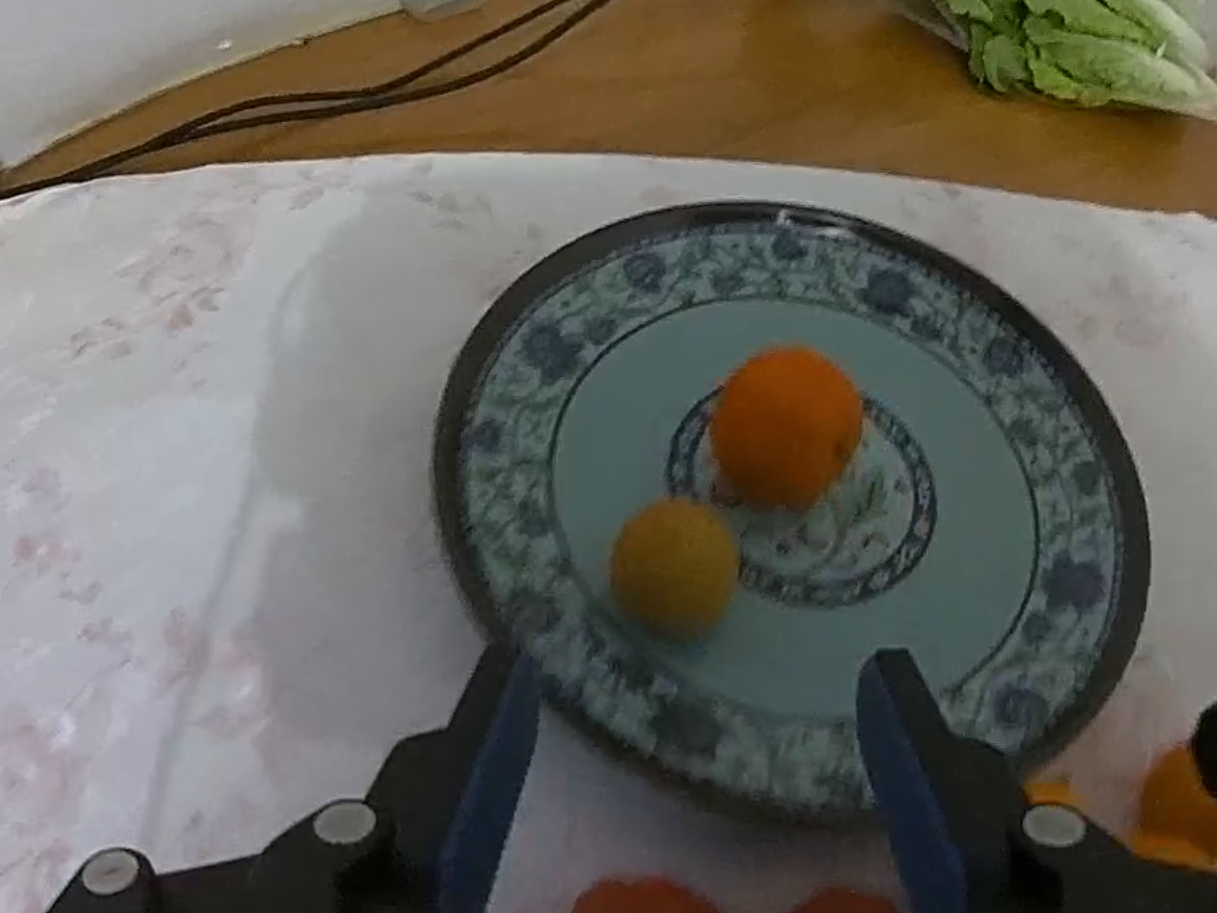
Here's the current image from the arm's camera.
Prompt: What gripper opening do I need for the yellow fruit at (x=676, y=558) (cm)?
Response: 2.6 cm

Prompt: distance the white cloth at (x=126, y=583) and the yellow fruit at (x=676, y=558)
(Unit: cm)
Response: 13.2 cm

